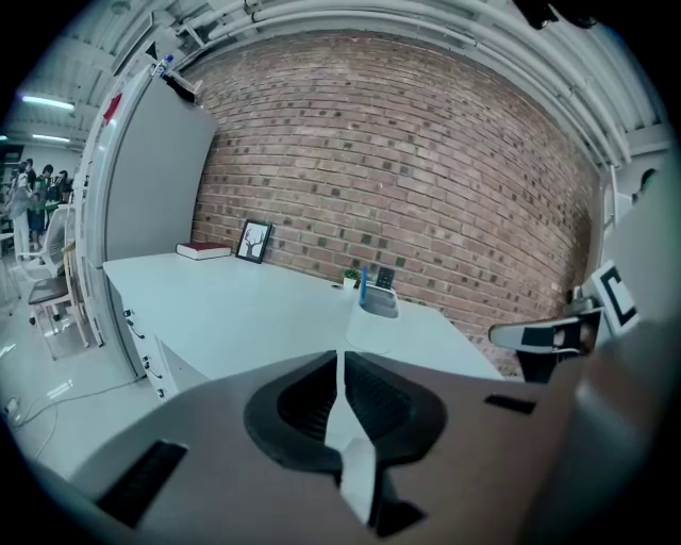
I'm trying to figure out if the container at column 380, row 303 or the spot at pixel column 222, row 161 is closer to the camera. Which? The container at column 380, row 303, I think.
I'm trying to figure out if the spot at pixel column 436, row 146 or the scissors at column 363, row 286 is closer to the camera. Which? The scissors at column 363, row 286, I think.
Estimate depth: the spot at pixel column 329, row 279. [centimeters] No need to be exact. I'd estimate 76 cm.
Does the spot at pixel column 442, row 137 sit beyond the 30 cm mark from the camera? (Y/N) Y.
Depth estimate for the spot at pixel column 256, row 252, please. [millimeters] Maybe 735 mm.
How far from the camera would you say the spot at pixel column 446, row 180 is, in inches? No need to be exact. The spot at pixel column 446, row 180 sits about 24 in away.
